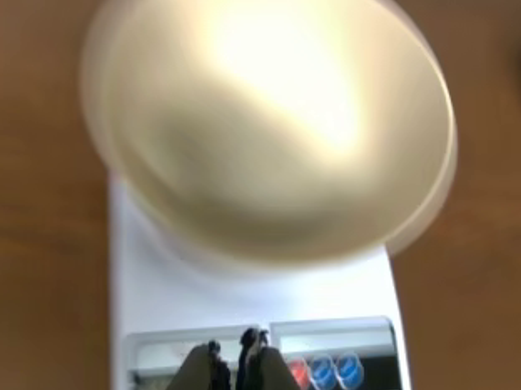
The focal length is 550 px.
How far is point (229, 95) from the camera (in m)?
0.306
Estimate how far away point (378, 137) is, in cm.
28.9
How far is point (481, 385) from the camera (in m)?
0.309
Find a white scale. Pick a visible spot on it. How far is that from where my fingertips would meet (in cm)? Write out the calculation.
Where the fingertips would meet: pixel (233, 378), depth: about 9.5 cm
White scale: pixel (184, 305), depth: about 27.7 cm
Forward = object depth - fingertip depth = 27.7 - 9.5 = 18.2 cm
Right of the fingertips: about -2.7 cm
Down from the fingertips: about 2.7 cm
Total distance = sqrt(forward^2 + right^2 + down^2) = sqrt(18.2^2 + (-2.7)^2 + 2.7^2) = 18.6 cm
